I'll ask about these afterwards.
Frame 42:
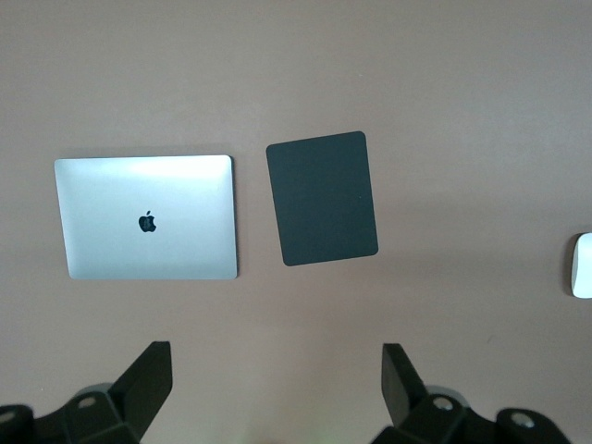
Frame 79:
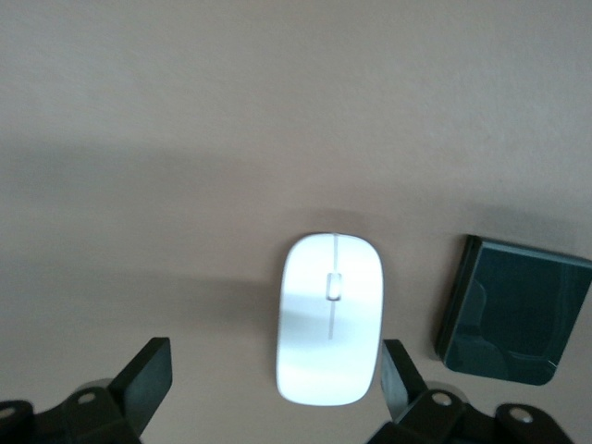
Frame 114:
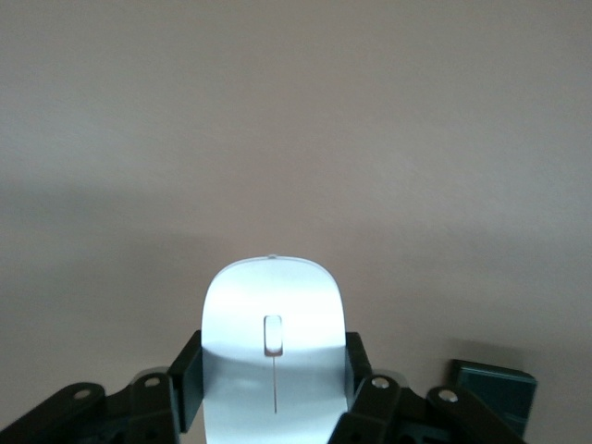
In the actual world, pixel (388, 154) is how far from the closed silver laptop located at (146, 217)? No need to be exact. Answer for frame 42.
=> about 42 centimeters
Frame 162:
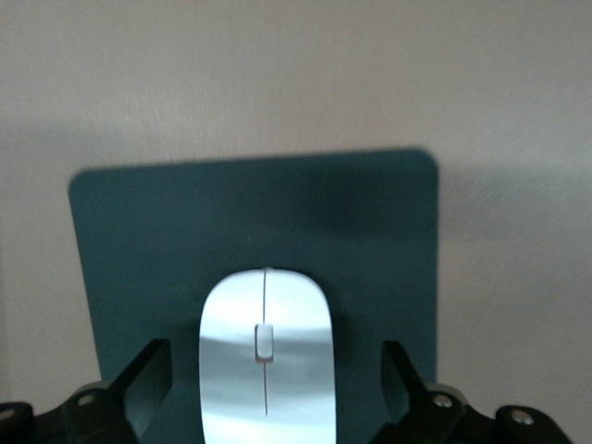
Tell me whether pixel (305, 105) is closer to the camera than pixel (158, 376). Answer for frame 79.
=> no
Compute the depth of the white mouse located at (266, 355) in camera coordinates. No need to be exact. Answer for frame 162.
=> about 15 centimeters
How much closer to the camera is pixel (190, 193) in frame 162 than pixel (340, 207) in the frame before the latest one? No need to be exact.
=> 14 centimeters
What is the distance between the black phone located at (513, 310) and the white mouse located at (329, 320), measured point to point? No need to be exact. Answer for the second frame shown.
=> about 11 centimeters
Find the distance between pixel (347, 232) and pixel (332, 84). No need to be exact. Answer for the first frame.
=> about 24 centimeters
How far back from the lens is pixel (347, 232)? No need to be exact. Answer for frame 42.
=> about 61 centimeters
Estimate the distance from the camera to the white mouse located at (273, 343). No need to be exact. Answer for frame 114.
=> about 14 centimeters
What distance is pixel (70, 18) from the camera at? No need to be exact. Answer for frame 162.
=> about 15 centimeters
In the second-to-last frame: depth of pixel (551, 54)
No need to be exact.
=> about 30 centimeters
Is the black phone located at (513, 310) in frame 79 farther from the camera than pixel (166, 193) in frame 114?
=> no
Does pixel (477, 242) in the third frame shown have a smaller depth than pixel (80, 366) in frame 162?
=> no
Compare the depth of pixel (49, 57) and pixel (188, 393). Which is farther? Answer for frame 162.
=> pixel (188, 393)
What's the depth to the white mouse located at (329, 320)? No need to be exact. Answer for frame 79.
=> about 19 centimeters
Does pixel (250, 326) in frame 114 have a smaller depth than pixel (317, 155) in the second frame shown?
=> yes
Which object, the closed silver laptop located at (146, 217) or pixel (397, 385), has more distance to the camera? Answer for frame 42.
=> the closed silver laptop located at (146, 217)
